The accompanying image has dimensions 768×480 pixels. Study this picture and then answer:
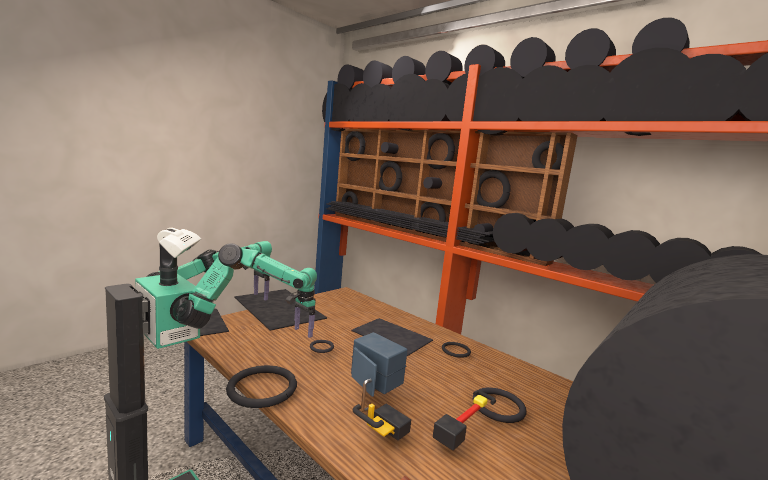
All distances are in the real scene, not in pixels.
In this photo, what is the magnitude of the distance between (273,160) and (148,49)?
1.514 metres

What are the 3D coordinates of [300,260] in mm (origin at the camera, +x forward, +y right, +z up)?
(4928, -1086, -267)

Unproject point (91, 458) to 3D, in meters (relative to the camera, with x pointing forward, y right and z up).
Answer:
(2.261, -1.745, -1.303)

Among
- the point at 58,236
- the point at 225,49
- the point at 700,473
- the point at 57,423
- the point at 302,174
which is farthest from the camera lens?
the point at 302,174

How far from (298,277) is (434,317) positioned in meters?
2.955

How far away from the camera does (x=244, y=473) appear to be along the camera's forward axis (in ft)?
7.426

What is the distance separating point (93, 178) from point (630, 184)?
168.80 inches

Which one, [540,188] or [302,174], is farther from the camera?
[302,174]

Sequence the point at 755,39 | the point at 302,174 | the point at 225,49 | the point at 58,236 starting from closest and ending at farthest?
1. the point at 755,39
2. the point at 58,236
3. the point at 225,49
4. the point at 302,174

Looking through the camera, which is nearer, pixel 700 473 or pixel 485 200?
pixel 700 473

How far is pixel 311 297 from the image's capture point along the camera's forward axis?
59.53 inches

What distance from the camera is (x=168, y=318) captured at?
1421mm

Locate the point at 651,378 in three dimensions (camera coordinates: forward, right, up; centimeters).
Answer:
(95.5, 67.4, -34.9)

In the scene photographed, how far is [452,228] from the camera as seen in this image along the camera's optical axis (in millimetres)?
3128

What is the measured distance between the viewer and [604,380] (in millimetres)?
1027

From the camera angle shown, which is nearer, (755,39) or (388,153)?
(755,39)

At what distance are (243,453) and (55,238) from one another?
2.415 m

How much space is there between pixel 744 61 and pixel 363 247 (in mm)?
3694

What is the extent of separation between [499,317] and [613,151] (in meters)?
1.729

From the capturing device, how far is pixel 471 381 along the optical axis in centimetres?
201.8

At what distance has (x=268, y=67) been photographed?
160.89 inches

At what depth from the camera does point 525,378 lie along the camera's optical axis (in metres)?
2.104

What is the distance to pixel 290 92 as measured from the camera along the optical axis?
4.340 m
